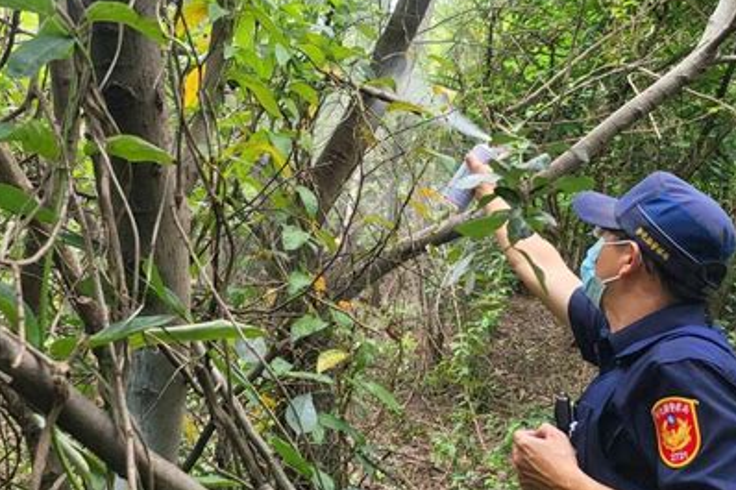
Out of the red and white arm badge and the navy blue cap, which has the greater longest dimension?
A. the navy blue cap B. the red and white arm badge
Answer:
A
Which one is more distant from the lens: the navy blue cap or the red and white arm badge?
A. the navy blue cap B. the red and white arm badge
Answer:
A
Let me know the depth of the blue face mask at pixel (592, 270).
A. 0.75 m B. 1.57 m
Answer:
B
